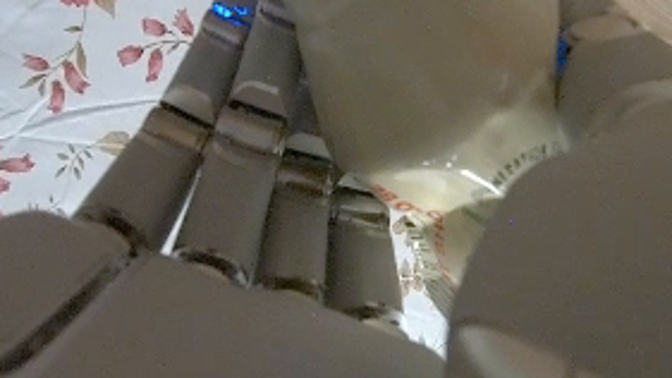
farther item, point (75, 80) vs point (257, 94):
point (75, 80)
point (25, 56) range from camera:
15.7 inches
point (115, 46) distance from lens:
16.9 inches
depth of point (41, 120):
16.3 inches
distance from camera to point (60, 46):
16.1 inches
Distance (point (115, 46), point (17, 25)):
2.8 inches
